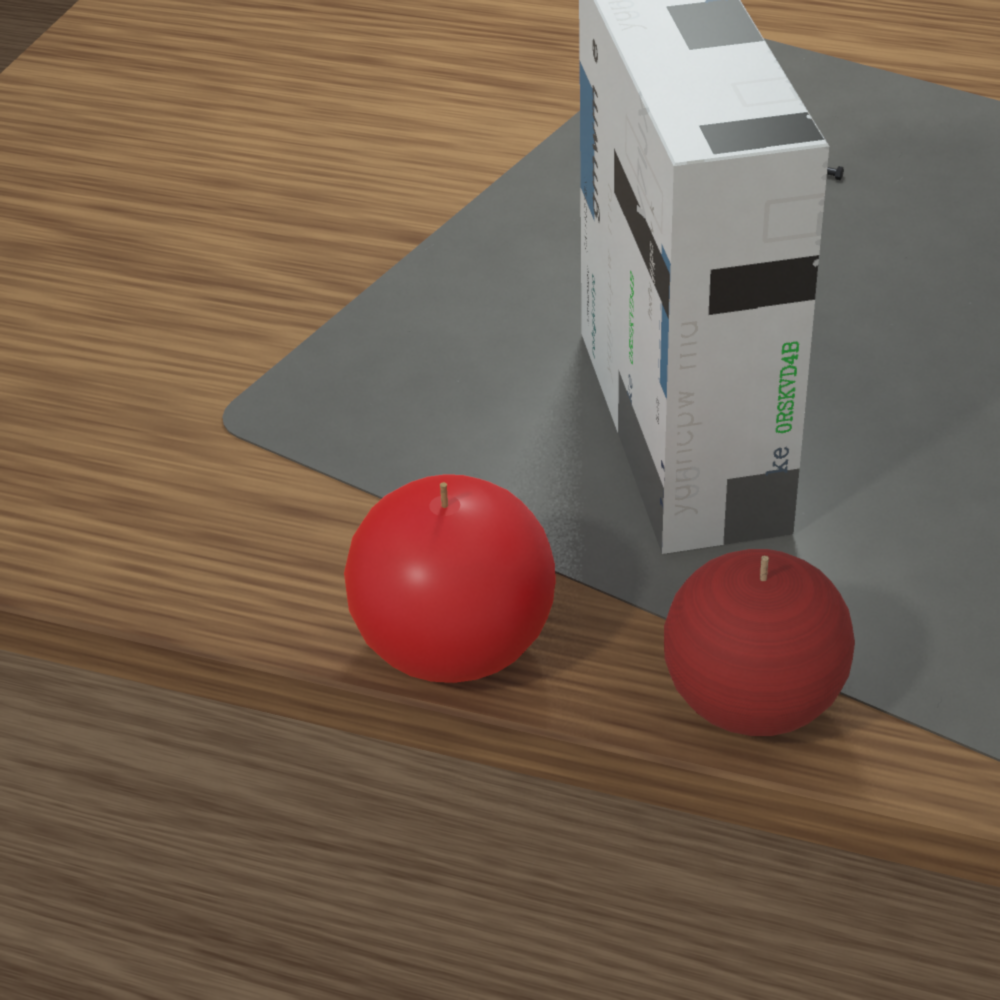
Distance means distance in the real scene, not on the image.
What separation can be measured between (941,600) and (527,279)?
0.285 meters

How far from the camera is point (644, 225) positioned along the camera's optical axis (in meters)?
0.723

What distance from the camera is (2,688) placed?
2.031 m

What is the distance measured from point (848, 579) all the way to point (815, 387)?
127mm

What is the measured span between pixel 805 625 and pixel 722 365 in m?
0.113

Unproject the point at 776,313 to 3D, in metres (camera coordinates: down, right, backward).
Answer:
(-0.070, 0.104, -0.711)

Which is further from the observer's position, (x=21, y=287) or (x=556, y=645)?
(x=21, y=287)

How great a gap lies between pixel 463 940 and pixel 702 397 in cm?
113.6

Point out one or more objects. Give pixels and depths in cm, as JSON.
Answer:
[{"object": "box", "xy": [699, 261], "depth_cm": 68.9}]

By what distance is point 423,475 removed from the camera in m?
0.827

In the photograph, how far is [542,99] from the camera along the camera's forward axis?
3.516ft

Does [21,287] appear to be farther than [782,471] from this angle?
Yes

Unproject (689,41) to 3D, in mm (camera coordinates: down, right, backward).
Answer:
(-176, 73, -726)

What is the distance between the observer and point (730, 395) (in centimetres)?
73.3

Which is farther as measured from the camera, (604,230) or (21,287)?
(21,287)

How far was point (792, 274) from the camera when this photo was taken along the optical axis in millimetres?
700

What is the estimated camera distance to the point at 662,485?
0.761 m

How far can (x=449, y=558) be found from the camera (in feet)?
2.254
